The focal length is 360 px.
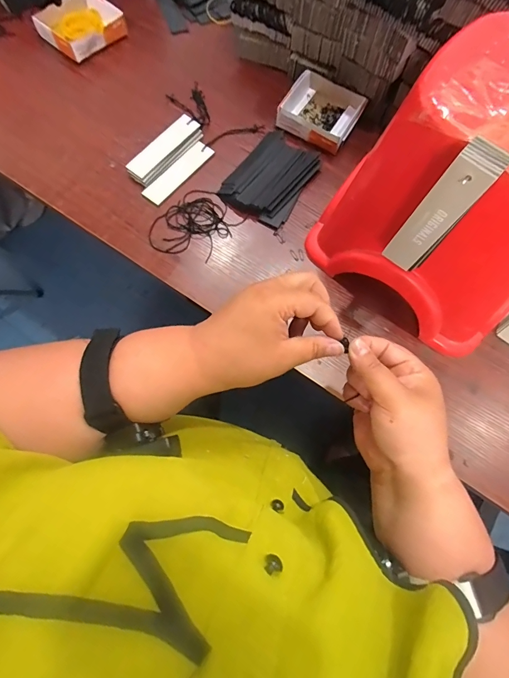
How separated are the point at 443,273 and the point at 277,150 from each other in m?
0.308

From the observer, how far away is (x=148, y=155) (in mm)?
523

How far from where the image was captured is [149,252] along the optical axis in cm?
48.7

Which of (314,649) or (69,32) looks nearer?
(314,649)

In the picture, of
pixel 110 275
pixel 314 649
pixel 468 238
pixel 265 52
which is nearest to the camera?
pixel 314 649

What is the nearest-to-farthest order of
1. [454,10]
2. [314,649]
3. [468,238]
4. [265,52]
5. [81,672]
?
[81,672] < [314,649] < [468,238] < [454,10] < [265,52]

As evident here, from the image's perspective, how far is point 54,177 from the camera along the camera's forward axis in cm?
52.3

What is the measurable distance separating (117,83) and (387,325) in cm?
58.0

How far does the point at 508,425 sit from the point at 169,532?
16.66 inches

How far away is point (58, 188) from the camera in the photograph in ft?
1.690

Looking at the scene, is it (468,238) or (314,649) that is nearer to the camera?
(314,649)

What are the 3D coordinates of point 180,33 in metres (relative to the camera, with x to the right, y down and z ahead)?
(-0.131, -0.539, 0.631)

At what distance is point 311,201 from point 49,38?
1.684ft

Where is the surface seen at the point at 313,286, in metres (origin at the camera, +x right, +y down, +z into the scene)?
(0.048, -0.042, 0.289)

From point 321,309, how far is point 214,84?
52.2 cm

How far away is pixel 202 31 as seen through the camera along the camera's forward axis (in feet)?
2.082

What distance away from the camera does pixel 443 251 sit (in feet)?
1.175

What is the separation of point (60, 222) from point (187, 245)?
96.2 centimetres

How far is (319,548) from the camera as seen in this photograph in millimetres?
233

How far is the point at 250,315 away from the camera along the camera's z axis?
26.2 centimetres

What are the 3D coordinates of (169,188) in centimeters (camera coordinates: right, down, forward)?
(-12.3, -21.9, 51.9)

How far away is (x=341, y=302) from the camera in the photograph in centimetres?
47.9

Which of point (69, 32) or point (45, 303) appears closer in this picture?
point (69, 32)
